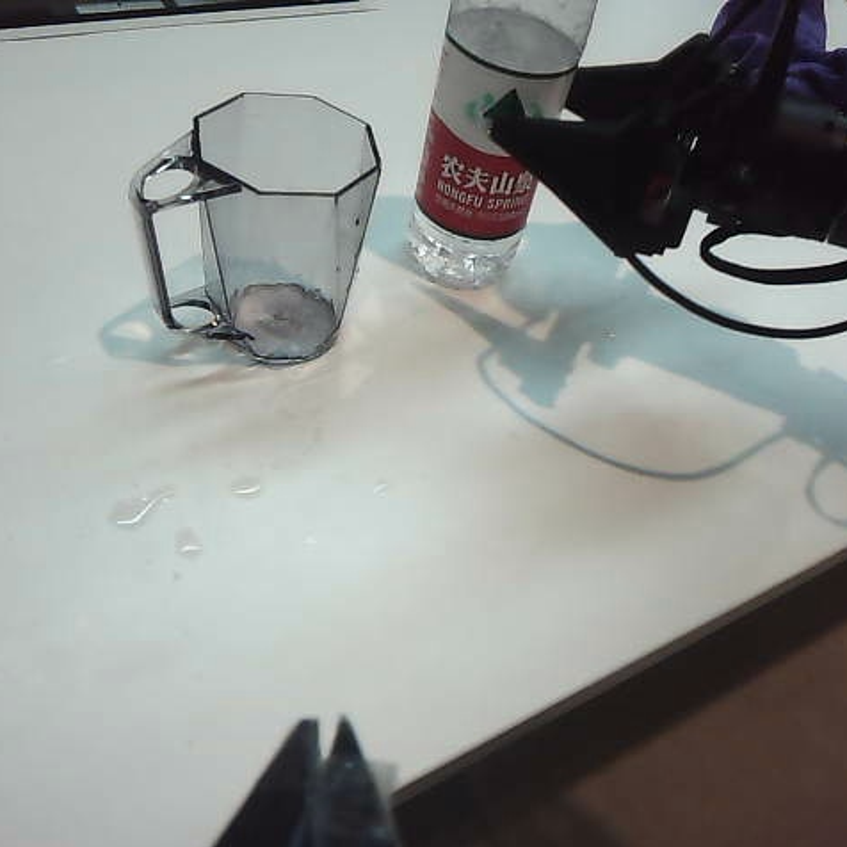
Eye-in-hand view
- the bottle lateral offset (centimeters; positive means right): 4.2
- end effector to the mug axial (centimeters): 26.8
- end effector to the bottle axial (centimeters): 35.7
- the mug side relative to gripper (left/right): left
